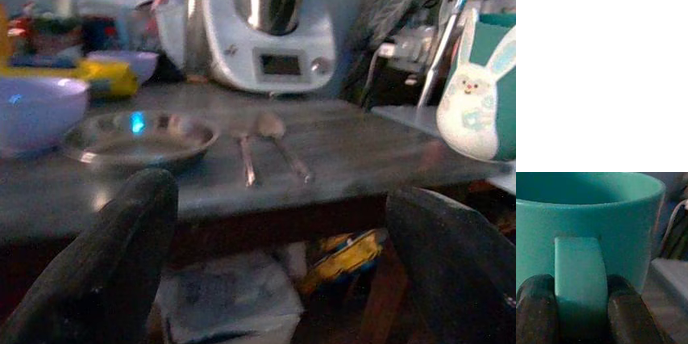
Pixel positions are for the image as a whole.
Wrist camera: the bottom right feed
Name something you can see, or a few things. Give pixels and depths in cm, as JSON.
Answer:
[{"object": "teal mug", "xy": [572, 223], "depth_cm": 9.0}]

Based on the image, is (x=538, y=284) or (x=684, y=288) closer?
(x=538, y=284)

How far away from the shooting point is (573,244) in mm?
86

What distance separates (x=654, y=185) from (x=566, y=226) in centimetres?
7.1

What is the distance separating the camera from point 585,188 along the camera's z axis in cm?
17.6

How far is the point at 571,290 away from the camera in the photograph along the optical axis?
7.5 centimetres

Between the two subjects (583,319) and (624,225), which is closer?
(583,319)

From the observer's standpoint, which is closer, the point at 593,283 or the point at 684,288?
the point at 593,283

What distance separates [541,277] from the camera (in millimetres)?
89

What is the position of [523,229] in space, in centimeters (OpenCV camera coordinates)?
(-2.8, -1.0, 9.4)

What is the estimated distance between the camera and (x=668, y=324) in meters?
0.34

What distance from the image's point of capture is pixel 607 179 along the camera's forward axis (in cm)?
17.1

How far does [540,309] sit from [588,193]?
0.404ft

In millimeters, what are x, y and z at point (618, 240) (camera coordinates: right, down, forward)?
(5, -6, 101)

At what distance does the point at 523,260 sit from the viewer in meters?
0.10

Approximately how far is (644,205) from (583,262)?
3.7 cm

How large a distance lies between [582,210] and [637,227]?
26 millimetres

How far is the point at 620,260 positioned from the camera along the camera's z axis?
110mm
